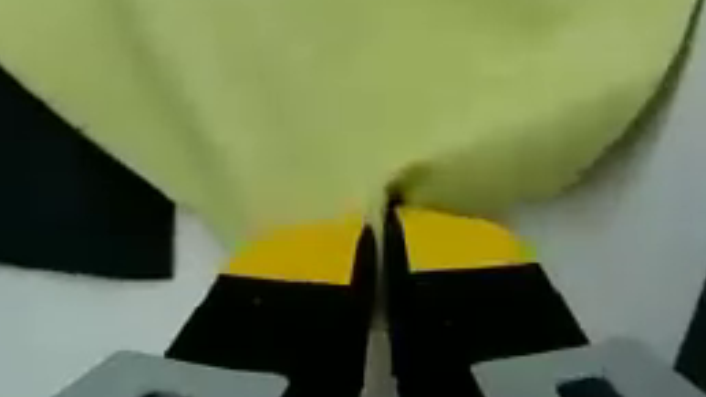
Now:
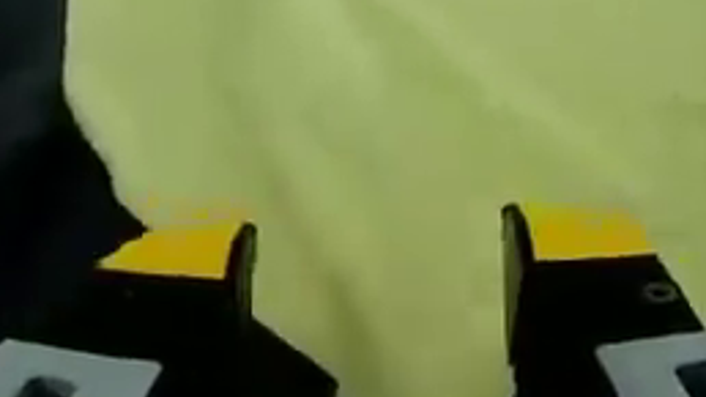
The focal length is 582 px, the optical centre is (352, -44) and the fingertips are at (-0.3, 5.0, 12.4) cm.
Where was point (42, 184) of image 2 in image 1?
out of view
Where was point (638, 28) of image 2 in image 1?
out of view
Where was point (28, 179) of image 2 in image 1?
out of view
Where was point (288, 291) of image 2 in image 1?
[134, 115]
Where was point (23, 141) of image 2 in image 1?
out of view
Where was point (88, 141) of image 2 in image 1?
out of view
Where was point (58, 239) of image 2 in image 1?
out of view
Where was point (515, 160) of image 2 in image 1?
out of view
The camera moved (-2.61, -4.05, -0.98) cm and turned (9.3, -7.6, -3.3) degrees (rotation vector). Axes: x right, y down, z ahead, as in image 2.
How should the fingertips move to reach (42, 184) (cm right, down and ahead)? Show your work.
Match in image 1: out of view, so can't triangulate
Estimated depth ≈ 18.5 cm
Right of the camera ≈ -11.7 cm
Down from the camera ≈ 8.6 cm
From the fingertips = (right, down, depth) − fingertips = (-11.7, 8.6, 18.5) − (-0.3, 5.0, 12.4) = (-11.4, 3.6, 6.1) cm
Between the fingers? no
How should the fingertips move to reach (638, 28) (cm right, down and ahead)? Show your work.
Match in image 1: out of view, so can't triangulate
Estimated depth ≈ 21.1 cm
Right of the camera ≈ 11.4 cm
Down from the camera ≈ 2.9 cm
From the fingertips = (right, down, depth) − fingertips = (11.4, 2.9, 21.1) − (-0.3, 5.0, 12.4) = (11.7, -2.1, 8.7) cm
Between the fingers? no
